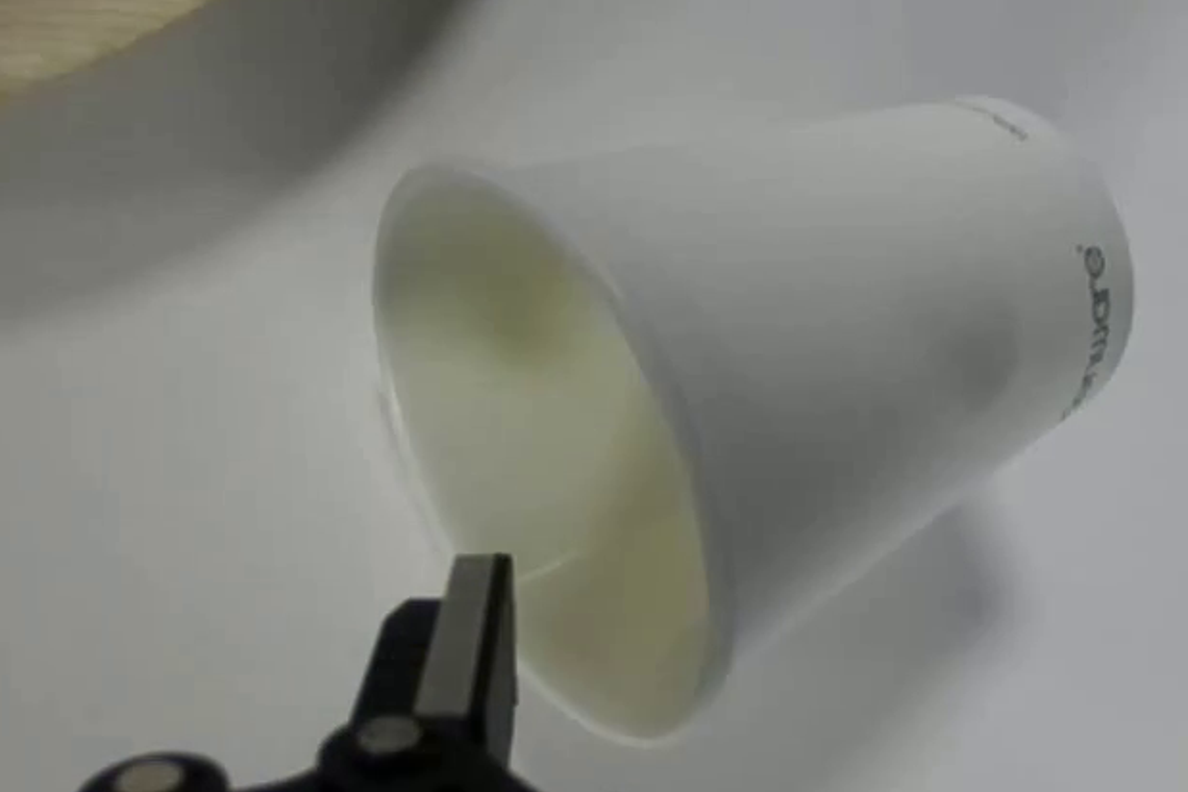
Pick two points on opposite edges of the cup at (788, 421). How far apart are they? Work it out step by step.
True span: about 10.2 cm
Edge pixels: (411, 468), (1103, 382)
Span in the image = sqrt((1103 - 411)^2 + (468 - 382)^2) = 697 px
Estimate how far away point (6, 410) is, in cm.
18.1
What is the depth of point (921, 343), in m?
0.161
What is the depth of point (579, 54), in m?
0.214
